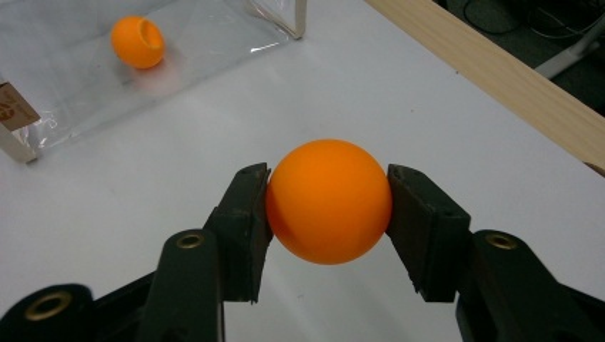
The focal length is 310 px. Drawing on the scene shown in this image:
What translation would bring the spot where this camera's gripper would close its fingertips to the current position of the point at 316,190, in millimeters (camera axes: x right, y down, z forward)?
(-6, -2, -41)

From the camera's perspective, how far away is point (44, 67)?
0.265 meters

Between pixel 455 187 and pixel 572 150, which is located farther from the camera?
pixel 572 150

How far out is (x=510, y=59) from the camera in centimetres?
32.9

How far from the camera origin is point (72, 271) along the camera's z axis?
18.8 centimetres

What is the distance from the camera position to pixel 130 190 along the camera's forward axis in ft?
0.706

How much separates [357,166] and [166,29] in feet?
0.973

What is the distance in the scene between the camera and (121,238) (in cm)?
19.9

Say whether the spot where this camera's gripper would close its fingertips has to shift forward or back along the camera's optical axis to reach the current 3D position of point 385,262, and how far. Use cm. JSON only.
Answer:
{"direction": "forward", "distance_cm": 8.7}

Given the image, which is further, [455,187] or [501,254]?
[455,187]

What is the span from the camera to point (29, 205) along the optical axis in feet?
0.677

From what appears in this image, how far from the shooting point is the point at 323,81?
0.272 meters

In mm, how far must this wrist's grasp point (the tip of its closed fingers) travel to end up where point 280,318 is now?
108

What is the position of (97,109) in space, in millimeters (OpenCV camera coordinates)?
(-164, -49, 247)

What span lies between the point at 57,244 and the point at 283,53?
0.747 ft

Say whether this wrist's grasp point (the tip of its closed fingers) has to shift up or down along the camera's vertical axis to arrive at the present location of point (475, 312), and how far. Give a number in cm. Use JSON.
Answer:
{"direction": "down", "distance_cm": 2.3}

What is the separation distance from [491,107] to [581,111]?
0.110m

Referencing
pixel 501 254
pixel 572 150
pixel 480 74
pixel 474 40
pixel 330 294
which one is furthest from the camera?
pixel 474 40

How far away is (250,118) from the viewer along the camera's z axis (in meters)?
0.249

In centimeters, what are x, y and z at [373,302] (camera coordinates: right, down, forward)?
(4.3, 8.0, 18.7)

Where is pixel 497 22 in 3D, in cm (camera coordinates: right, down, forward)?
(86.4, -65.8, 136.1)

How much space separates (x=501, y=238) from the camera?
2.54 inches

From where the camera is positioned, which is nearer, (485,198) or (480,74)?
(485,198)

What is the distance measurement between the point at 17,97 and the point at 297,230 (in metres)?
0.211

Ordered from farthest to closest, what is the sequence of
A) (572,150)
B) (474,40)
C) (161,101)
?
(474,40) → (572,150) → (161,101)

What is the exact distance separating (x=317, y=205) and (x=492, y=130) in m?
0.242

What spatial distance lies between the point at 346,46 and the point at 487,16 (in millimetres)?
1453
